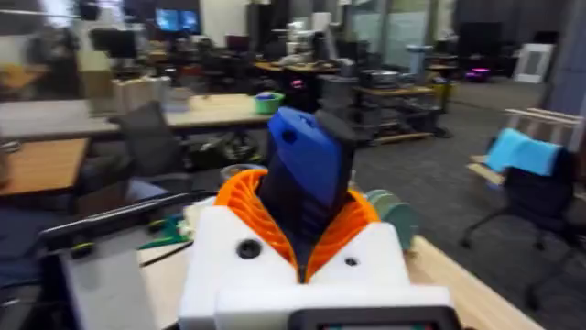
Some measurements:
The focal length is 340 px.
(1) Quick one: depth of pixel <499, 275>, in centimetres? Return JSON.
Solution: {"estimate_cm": 207.7}
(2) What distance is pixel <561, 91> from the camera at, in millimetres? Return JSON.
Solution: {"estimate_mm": 3518}
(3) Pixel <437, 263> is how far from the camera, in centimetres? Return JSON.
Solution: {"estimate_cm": 73.9}
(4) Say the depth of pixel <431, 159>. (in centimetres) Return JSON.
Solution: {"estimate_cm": 403.8}
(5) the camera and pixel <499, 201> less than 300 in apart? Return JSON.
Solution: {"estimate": true}
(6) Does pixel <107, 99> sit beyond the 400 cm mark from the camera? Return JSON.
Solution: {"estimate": false}
